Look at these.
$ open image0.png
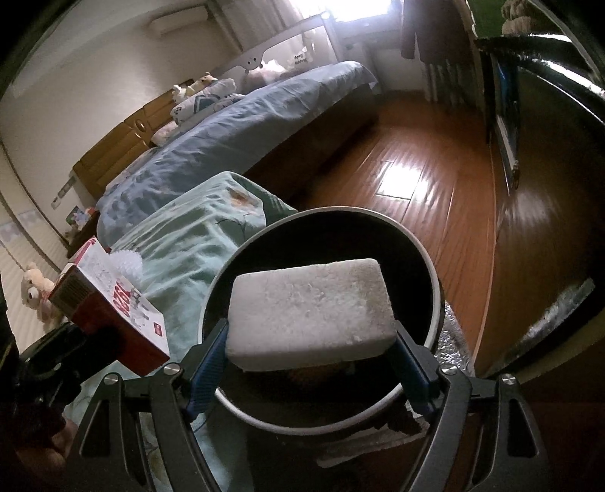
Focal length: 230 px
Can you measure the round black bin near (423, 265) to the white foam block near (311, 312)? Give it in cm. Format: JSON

{"result_cm": 9.6}

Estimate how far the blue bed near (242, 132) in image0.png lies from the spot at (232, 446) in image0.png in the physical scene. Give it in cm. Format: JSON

{"result_cm": 80.3}

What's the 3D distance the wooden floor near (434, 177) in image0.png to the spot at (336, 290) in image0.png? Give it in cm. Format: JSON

{"result_cm": 100.3}

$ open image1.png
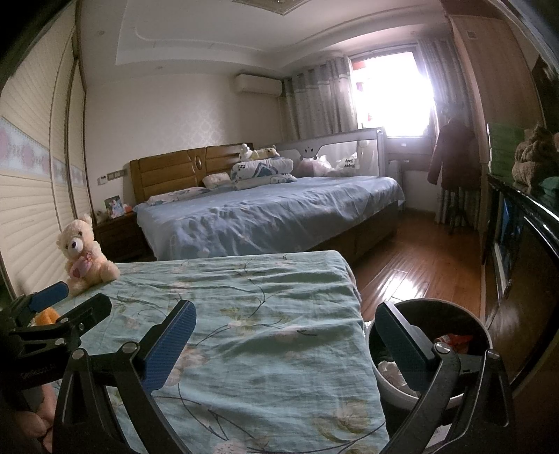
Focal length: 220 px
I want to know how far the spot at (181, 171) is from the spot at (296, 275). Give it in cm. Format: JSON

{"result_cm": 235.1}

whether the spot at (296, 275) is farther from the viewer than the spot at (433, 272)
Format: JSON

{"result": false}

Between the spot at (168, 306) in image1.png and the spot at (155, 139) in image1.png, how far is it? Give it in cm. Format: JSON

{"result_cm": 246.4}

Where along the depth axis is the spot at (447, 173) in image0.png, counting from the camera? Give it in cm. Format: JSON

{"result_cm": 84.9}

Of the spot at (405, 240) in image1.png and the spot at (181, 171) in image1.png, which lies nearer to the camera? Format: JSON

{"result": "spot at (405, 240) in image1.png"}

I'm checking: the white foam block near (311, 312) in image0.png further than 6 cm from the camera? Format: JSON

{"result": true}

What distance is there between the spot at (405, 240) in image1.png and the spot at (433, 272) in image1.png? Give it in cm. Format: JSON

{"result_cm": 47.5}

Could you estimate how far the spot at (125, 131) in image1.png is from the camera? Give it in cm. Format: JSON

{"result_cm": 171.2}

